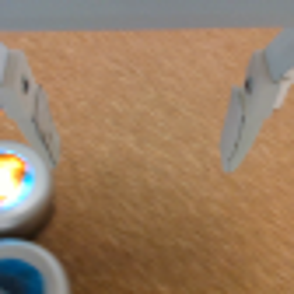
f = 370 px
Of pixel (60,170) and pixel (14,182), pixel (14,182) is higher.
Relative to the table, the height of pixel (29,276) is 43 mm.
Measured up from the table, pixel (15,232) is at 23 mm.
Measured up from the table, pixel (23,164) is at 42 mm.
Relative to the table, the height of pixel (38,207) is 31 mm.
